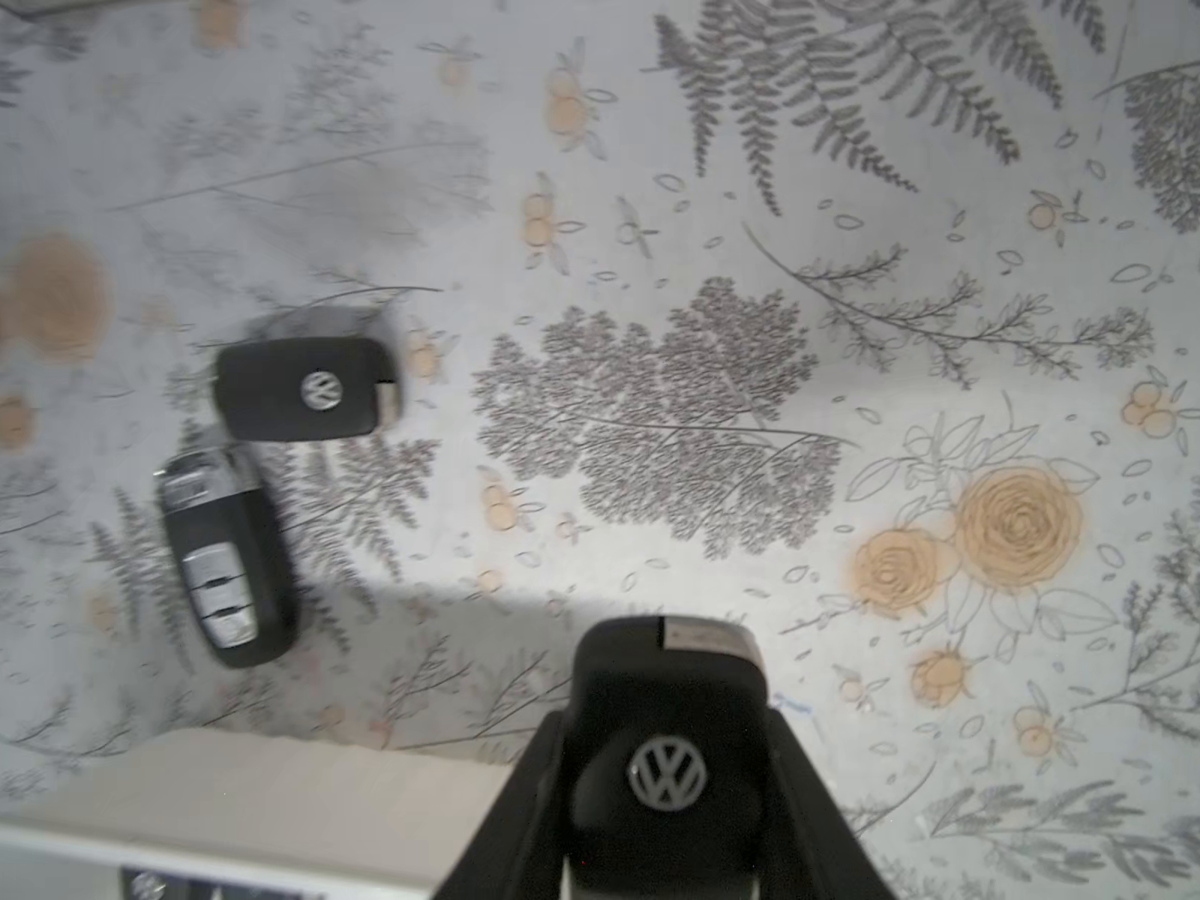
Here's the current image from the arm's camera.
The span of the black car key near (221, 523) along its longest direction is 8 cm.
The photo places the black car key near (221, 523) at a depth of 19 cm.
